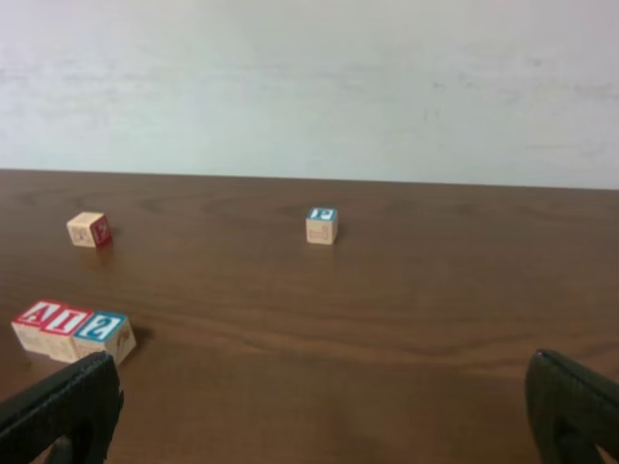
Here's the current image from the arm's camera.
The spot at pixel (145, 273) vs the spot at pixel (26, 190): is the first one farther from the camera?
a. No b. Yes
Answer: a. No
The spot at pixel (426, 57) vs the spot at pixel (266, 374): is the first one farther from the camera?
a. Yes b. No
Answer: a. Yes
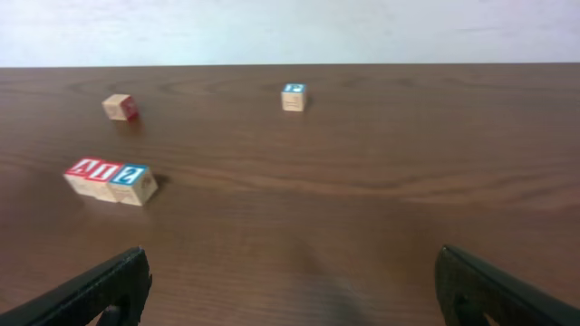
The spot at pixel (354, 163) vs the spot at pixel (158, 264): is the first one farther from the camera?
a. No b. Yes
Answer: b. Yes
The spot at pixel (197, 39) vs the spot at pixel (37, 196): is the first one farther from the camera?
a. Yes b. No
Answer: a. Yes
